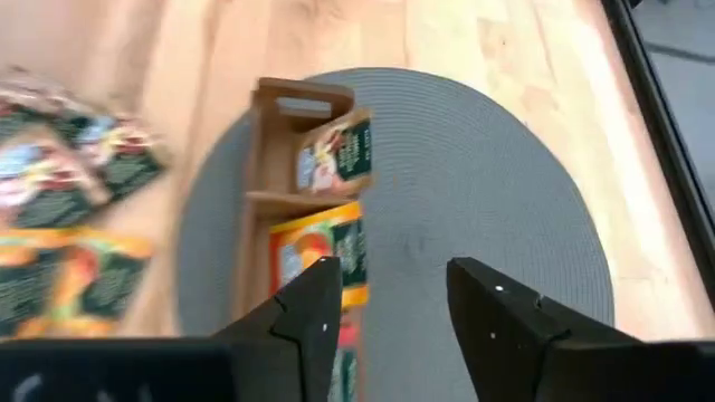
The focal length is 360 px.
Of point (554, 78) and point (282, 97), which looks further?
point (554, 78)

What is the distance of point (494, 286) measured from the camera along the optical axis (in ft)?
0.27

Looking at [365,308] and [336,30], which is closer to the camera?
[365,308]

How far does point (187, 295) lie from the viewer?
247 mm

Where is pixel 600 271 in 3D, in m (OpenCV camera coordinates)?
(0.222, 0.063, 0.333)

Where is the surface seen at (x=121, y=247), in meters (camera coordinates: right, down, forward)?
(-0.162, 0.030, 0.246)

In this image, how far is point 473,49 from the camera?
1.321ft

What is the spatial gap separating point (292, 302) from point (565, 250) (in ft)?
1.09

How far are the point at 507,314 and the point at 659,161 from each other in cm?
46.5

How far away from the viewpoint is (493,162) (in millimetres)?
351

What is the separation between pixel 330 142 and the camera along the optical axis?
0.883 ft

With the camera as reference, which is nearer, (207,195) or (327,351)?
(327,351)

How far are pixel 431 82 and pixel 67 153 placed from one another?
1.028 feet

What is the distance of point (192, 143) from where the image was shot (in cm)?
28.9

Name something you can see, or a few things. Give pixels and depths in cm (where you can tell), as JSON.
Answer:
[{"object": "orange packet", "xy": [321, 251]}, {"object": "beige packet", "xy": [336, 158], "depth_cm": 26.1}]

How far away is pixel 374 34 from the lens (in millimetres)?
377

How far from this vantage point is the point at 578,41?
0.45 meters

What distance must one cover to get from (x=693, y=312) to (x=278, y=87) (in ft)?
1.38
